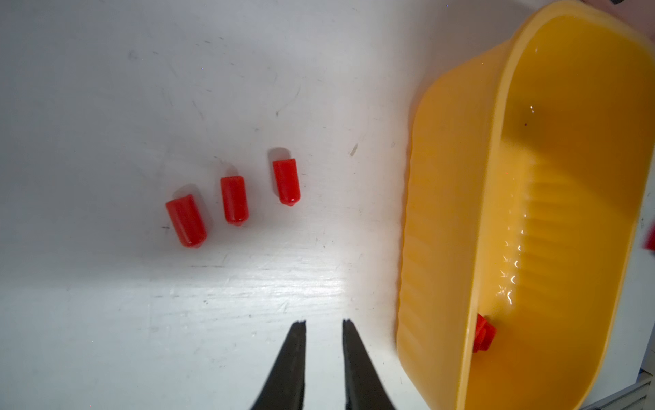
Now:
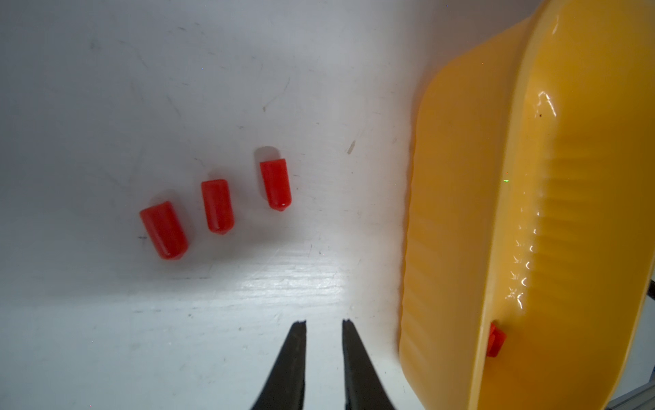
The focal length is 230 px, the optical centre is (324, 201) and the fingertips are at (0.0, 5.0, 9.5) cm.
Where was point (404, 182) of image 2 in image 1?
[401, 183]
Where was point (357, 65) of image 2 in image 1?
[360, 75]
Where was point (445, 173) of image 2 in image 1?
[438, 173]
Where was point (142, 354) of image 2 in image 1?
[160, 337]
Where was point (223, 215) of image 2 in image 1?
[239, 208]
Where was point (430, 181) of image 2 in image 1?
[425, 181]
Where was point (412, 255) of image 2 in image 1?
[410, 250]
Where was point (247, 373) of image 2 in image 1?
[255, 359]
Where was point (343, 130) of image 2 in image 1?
[347, 134]
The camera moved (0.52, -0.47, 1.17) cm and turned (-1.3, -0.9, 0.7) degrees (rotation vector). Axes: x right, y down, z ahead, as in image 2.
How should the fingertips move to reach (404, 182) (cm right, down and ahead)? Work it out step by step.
Match in image 1: (401, 183)
Lens distortion: small
Corrected for the turn = (401, 183) rotated by (1.3, 0.9, -0.7) degrees = (405, 177)
Shift in y = 177 - 182 = -5 px, too small to triangulate
Depth ~ 14.7 cm
Right of the camera = (x - centre x) * depth / focal length = (404 - 324) * 14.7 / 230 = 5.1 cm
Down from the camera = (y - centre y) * depth / focal length = (182 - 201) * 14.7 / 230 = -1.2 cm
From the fingertips = (right, down, depth) - fingertips = (5.1, -1.2, 14.7) - (0.0, 5.0, 9.5) = (5.1, -6.2, 5.2) cm
Between the fingers? no
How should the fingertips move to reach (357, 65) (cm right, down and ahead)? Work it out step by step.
Match in image 1: (360, 75)
Lens distortion: small
Corrected for the turn = (360, 75) rotated by (1.3, 0.9, -0.7) degrees = (363, 67)
Shift in x = 363 - 357 = 6 px, too small to triangulate
Depth ~ 12.2 cm
Right of the camera ~ 1.7 cm
Down from the camera ~ -6.8 cm
From the fingertips = (right, down, depth) - fingertips = (1.7, -6.8, 12.2) - (0.0, 5.0, 9.5) = (1.7, -11.8, 2.7) cm
Between the fingers? no
